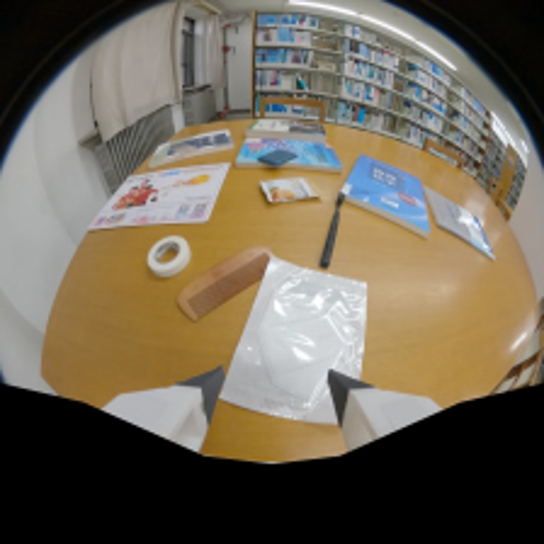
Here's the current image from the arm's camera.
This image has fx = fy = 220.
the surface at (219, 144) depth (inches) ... 20
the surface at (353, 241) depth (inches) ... 12
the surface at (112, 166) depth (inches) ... 41
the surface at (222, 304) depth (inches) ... 10
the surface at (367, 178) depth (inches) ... 17
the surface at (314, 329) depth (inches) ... 9
